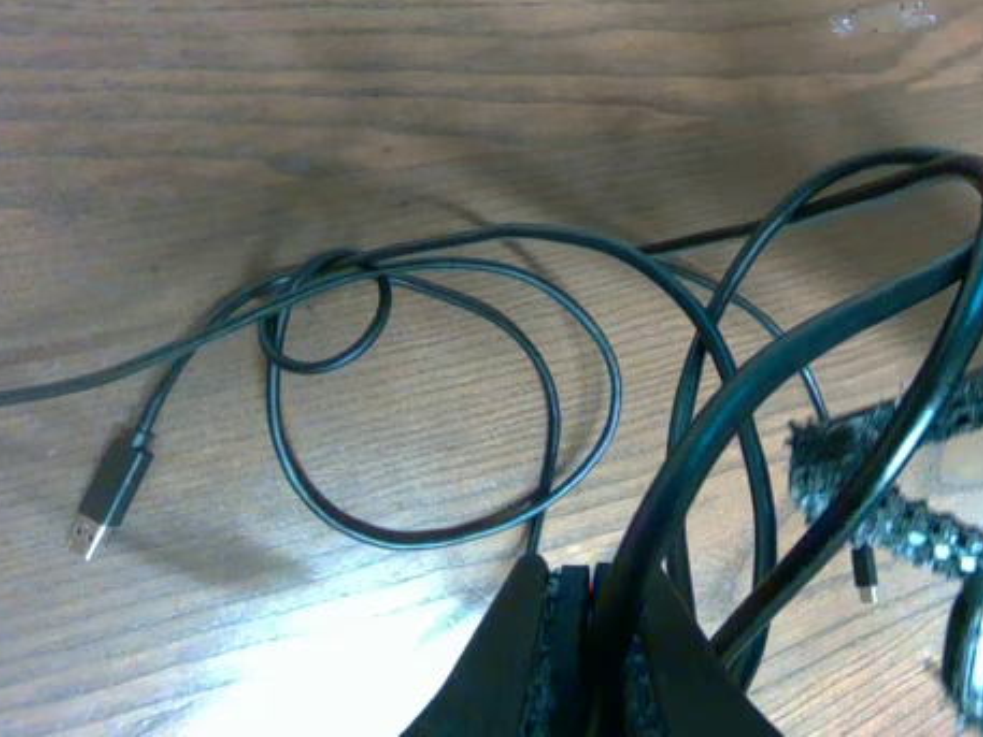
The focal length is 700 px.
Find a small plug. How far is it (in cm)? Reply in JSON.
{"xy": [108, 493], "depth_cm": 24.3}
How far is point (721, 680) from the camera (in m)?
0.064
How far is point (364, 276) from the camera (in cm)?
28.2
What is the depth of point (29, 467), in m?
0.237
